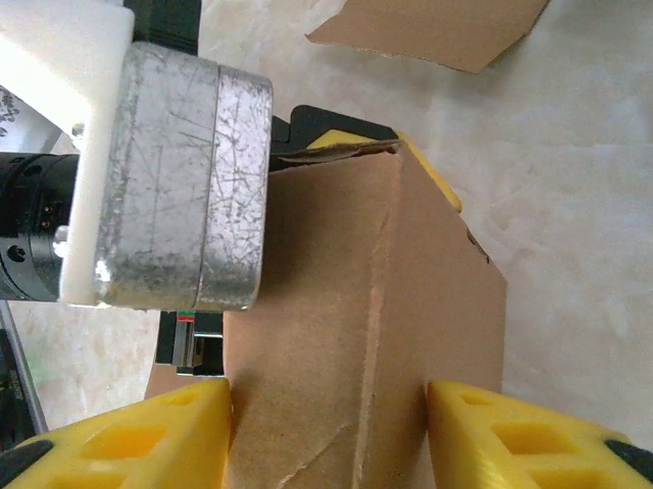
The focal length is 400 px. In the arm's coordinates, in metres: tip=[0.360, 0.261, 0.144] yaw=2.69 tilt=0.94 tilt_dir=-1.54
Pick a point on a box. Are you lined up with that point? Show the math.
Box: pixel (461, 35)
Going straight down, the gripper lands at: (329, 400)
Error right in the picture: about 0.025 m
Error up in the picture: about 0.208 m
Picture right, in the arm's axes = (cos(yaw), sin(yaw)) = (cos(2.69), sin(2.69)) = (-0.900, 0.436)
Picture up, in the arm's axes = (-sin(yaw), cos(yaw)) = (-0.436, -0.900)
Move = error right * picture right + error up * picture up = 0.025 * (-0.900, 0.436) + 0.208 * (-0.436, -0.900) = (-0.113, -0.176) m
Target = tip + move = (0.360, 0.261) + (-0.113, -0.176) = (0.247, 0.085) m
Distance to move = sqrt((-0.113)^2 + (-0.176)^2) = 0.209 m
Lined up (within 0.02 m)? 0.209 >= 0.02, so no
